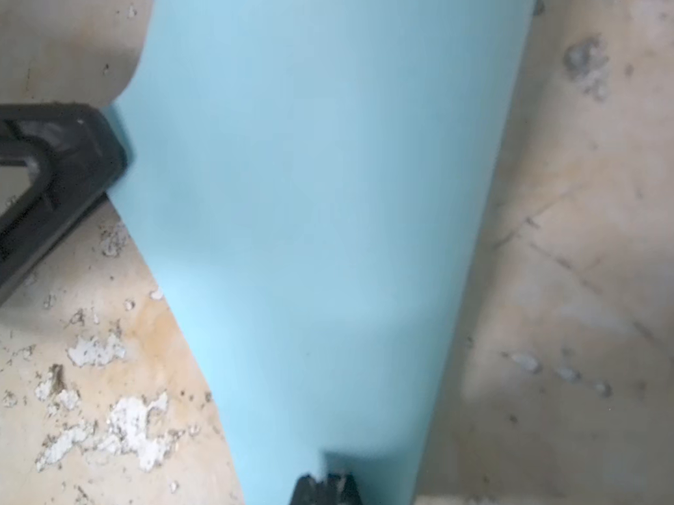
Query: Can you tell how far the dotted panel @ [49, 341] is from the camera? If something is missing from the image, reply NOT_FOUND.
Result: NOT_FOUND
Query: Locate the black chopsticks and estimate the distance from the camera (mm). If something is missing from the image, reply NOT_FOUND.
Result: NOT_FOUND
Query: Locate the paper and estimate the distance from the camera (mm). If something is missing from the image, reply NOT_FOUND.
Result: [311, 174], 89 millimeters
